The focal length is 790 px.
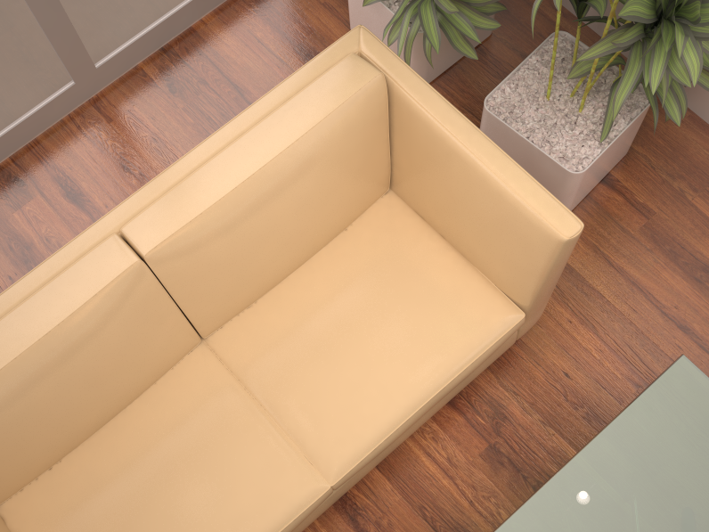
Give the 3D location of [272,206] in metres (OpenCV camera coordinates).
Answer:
(-0.22, -0.16, 2.12)

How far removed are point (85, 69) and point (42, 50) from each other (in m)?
0.21

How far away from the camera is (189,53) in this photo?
328 centimetres

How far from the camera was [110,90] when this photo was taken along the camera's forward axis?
3228mm

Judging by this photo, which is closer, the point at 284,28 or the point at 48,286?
the point at 48,286

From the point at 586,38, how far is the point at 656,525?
2027 mm

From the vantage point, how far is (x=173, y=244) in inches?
78.6

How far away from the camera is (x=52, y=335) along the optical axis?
1.90m

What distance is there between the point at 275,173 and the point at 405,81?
439 millimetres

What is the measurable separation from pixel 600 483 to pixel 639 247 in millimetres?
1149

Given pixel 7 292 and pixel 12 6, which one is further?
pixel 12 6

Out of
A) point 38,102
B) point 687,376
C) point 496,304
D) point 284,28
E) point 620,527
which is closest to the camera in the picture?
point 620,527

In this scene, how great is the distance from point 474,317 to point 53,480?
1.29 meters

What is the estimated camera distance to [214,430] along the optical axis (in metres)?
2.19

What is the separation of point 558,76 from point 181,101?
143 centimetres

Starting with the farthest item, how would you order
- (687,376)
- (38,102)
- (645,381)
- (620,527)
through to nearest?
(38,102)
(645,381)
(687,376)
(620,527)

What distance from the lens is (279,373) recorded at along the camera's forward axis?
7.42 ft

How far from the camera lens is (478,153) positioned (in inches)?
82.1

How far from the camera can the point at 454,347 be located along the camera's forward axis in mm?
2255

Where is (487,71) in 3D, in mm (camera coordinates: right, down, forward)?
(518, -745, 3172)

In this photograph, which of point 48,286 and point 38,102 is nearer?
point 48,286

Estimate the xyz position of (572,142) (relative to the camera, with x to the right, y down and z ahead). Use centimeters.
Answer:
(73, -41, 269)

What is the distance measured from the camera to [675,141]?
9.84ft
